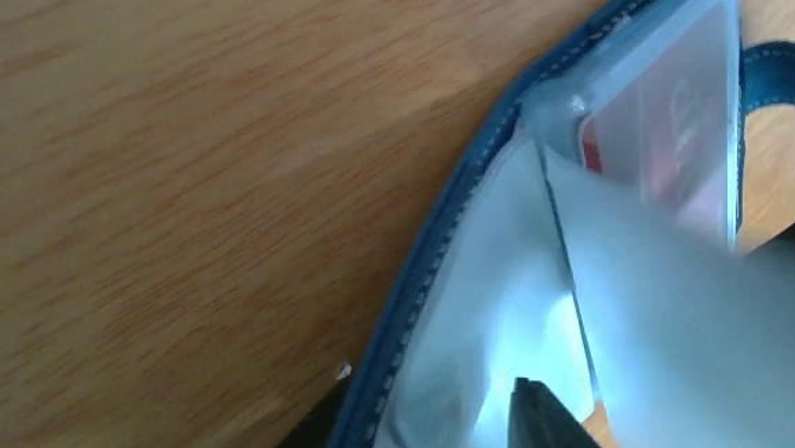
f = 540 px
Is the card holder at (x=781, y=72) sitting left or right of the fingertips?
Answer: right
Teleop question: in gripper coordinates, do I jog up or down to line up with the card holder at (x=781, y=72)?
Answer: up
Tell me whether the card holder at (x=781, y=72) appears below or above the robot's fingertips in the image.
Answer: above
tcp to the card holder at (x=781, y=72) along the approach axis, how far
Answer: 3.2 in
